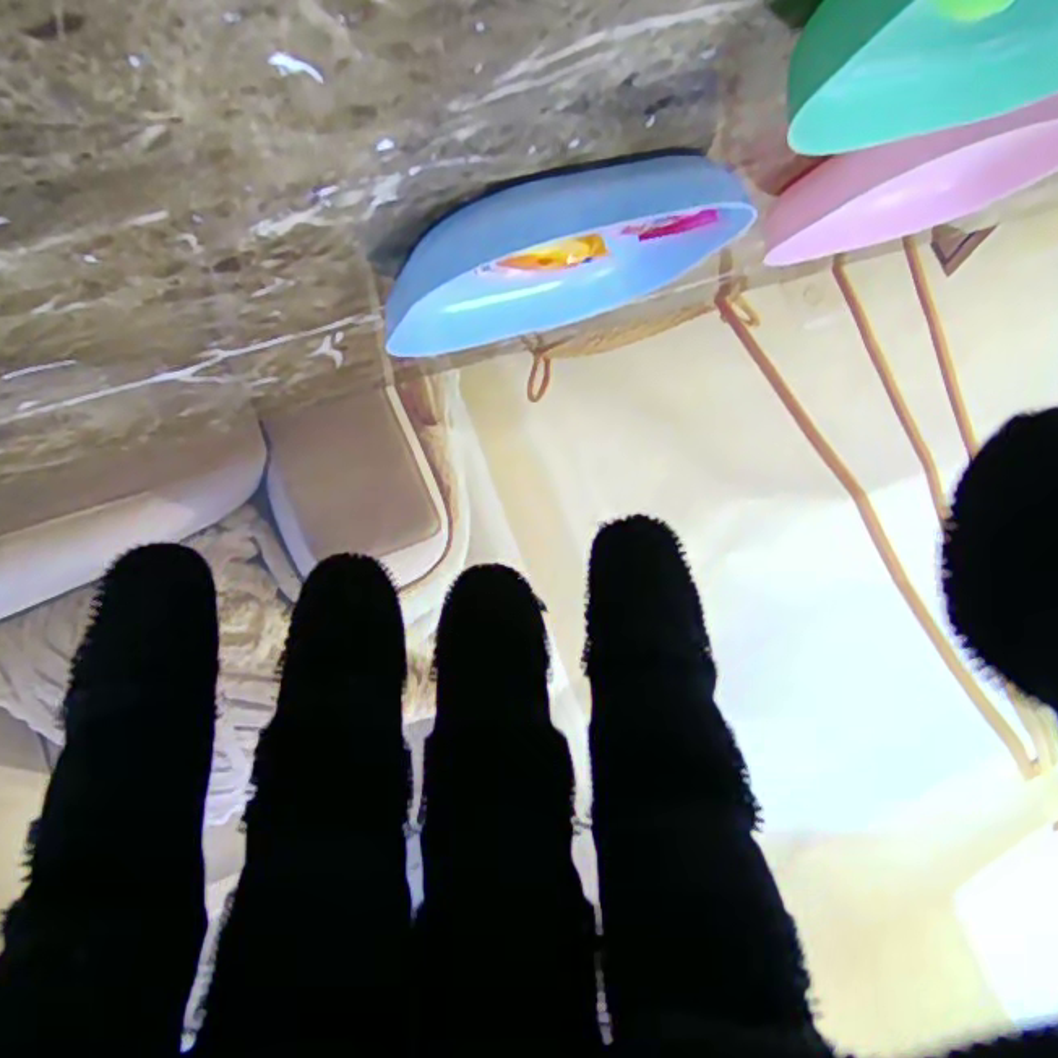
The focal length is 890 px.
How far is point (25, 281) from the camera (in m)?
0.244
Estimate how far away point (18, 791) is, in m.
0.505
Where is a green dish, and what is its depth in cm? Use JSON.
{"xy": [911, 67], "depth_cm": 23.5}
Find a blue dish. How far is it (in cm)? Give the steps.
Position in the image: (666, 205)
Endpoints: (391, 292), (750, 202)
Apparent size = √((750 − 391)² + (292 − 202)²) = 370 px
True size ≈ 12.2 cm
Depth = focal length × true size ÷ apparent size = 890 × 12.2 ÷ 370 = 29.3 cm
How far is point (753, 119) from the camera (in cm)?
27.6
